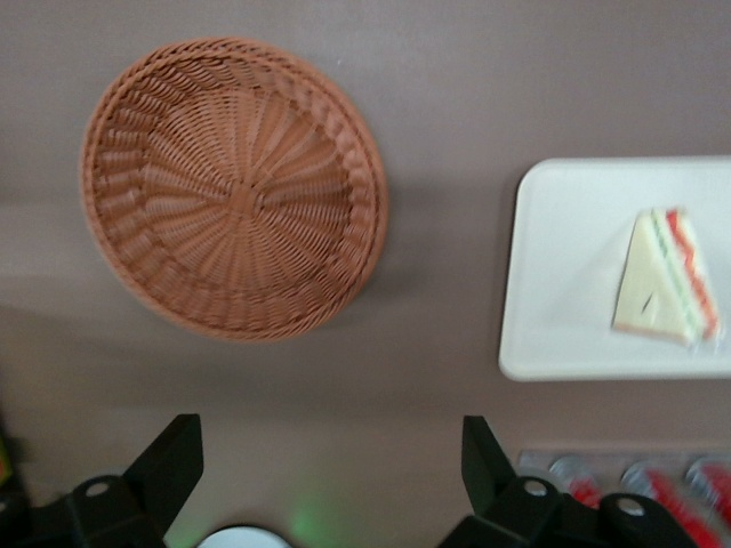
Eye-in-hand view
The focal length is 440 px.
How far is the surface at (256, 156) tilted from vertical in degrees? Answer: 87
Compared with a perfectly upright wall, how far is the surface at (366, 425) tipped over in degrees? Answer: 90
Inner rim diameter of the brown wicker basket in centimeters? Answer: 27.3
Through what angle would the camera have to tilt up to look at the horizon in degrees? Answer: 69
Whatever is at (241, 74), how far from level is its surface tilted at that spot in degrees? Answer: 60
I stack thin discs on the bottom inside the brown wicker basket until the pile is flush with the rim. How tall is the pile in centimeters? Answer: 4.7
